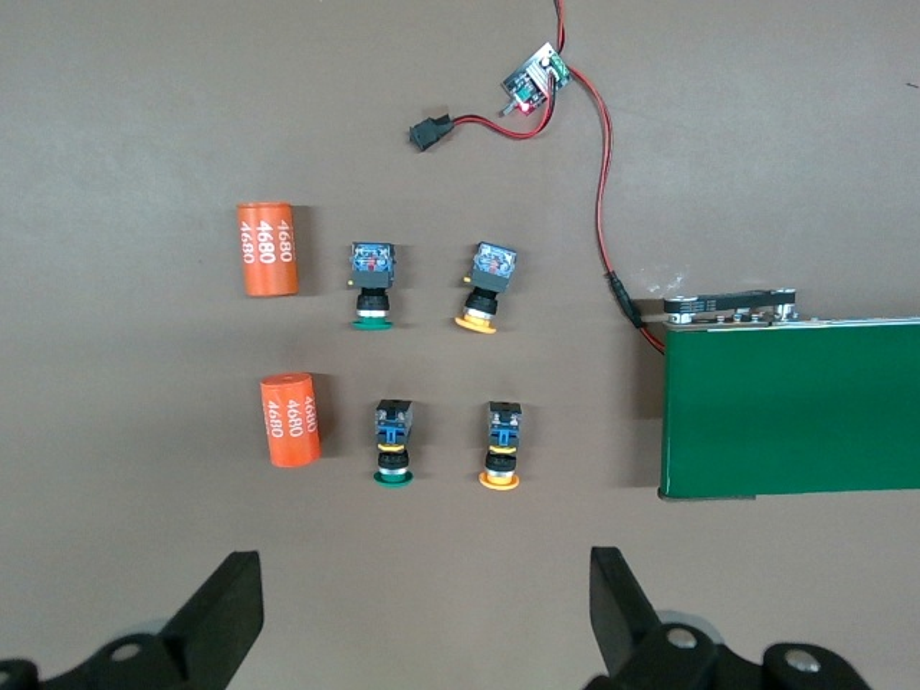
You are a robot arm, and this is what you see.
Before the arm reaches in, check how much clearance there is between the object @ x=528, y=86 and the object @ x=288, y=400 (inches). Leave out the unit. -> 11.4
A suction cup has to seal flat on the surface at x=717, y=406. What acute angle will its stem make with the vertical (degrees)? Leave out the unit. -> 2
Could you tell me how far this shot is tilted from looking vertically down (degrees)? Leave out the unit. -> 11
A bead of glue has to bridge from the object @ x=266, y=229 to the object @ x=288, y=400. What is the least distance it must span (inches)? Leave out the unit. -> 2.9
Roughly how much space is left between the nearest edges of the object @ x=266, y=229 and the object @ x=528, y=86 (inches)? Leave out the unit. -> 7.9
